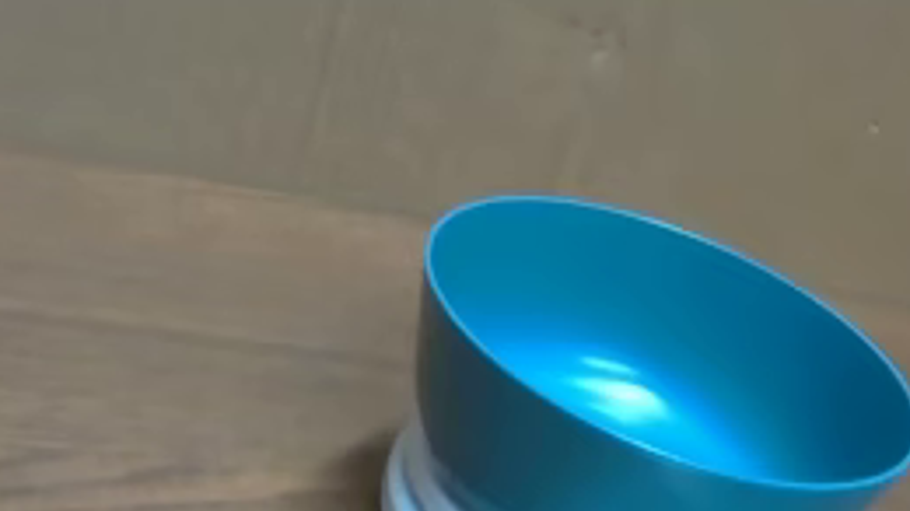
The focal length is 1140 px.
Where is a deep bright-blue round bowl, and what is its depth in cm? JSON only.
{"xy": [603, 341], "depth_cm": 43.9}
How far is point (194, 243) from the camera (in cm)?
52.9
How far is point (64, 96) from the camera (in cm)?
55.2
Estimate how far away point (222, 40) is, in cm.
56.0
